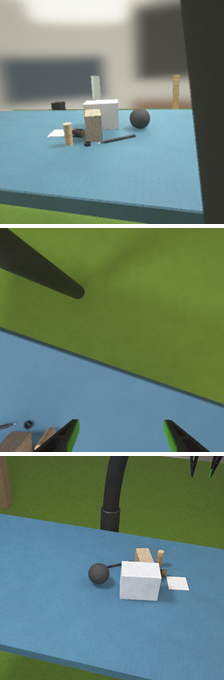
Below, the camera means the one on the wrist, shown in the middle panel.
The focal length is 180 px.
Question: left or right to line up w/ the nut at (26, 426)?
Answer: left

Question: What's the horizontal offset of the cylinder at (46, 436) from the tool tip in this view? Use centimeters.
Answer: left: 15.4 cm

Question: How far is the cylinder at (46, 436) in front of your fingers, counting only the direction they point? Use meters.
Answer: 0.226 m

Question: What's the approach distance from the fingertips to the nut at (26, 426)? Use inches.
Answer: 10.0 in

